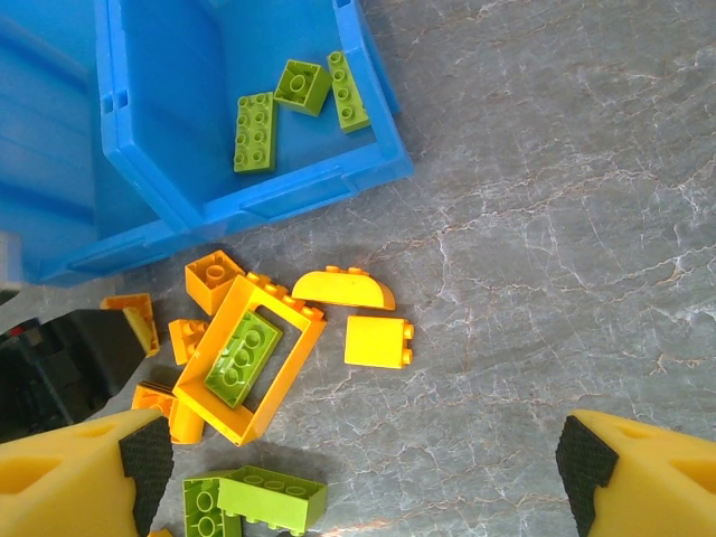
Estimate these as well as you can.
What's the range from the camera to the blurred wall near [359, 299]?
I can't answer that: there isn't a blurred wall in the photo.
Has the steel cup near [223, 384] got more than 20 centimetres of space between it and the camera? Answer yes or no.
I can't spot any steel cup.
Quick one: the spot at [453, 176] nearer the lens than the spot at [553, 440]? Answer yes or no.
no
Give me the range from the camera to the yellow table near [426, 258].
I'd need a view that shows the yellow table, and this one doesn't.
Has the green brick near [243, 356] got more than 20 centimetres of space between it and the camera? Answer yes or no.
yes
